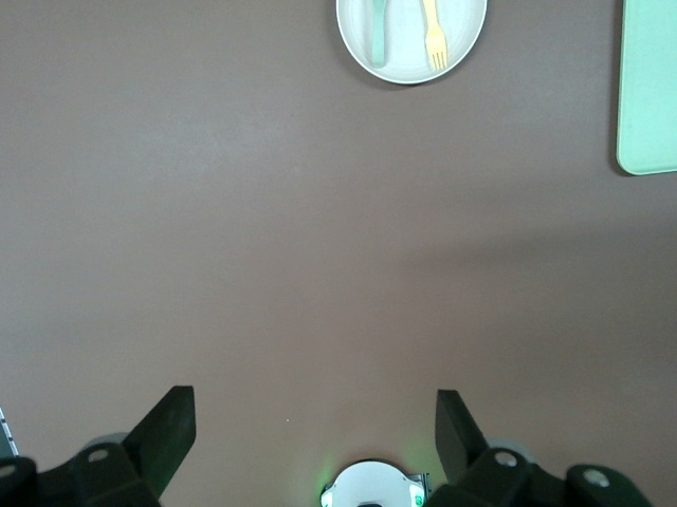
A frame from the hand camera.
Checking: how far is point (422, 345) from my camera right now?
68.0 centimetres from the camera.

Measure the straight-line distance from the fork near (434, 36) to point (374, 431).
It comes to 63.8 centimetres.

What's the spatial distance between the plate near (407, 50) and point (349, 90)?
I'd say 9.7 centimetres.

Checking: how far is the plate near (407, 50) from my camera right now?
It's about 57.3 centimetres away.

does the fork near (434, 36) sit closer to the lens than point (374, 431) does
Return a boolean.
True

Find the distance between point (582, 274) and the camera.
Looks like 64.0 centimetres.

